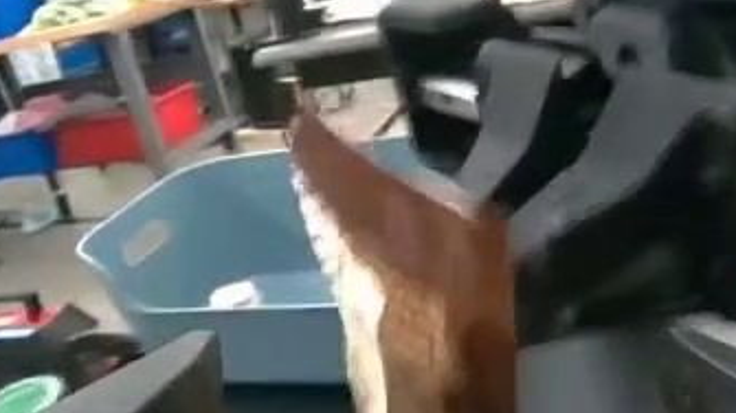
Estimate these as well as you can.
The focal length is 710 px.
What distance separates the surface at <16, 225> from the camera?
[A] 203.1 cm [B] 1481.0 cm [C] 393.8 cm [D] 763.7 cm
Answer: C
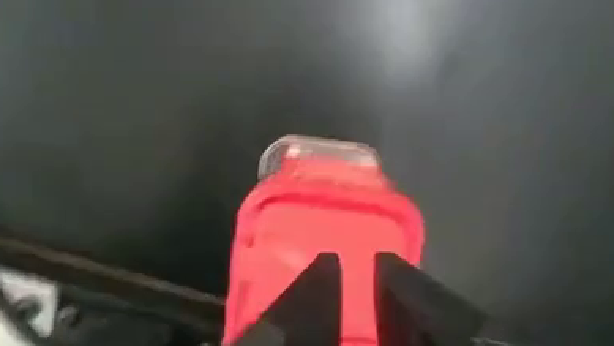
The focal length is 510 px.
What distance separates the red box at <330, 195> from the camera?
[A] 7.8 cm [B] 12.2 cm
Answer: B
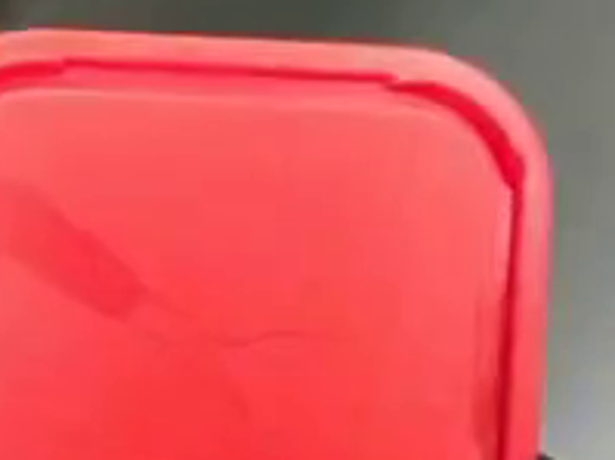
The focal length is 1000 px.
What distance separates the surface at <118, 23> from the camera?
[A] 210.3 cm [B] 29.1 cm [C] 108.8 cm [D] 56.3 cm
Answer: B
